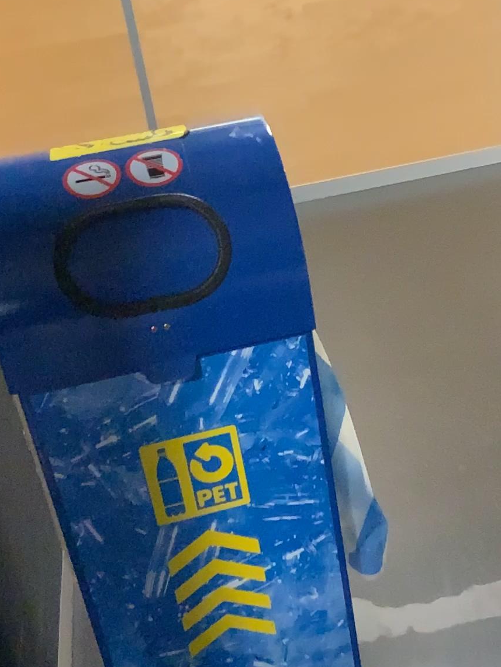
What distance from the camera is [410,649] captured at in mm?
1770

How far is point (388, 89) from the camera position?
409 cm

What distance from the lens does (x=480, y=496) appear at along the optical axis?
2149mm

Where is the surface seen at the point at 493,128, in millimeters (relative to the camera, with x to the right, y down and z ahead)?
(1113, -938, 4221)

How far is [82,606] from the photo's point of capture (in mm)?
1492

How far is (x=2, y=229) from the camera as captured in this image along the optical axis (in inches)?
43.0

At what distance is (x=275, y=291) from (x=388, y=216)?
9.35ft

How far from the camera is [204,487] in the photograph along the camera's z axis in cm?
123

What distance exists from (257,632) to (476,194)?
2.96 metres

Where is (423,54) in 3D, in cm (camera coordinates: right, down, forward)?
(75, -122, 404)

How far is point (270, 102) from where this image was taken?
4033 millimetres

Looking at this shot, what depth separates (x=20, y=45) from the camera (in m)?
3.78

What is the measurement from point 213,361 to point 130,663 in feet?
1.66

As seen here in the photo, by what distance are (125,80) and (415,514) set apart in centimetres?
246

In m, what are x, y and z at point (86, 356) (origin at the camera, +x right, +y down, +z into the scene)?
(-0.20, 0.03, 1.13)

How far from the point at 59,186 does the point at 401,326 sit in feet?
6.48

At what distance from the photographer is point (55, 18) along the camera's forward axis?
3.75m
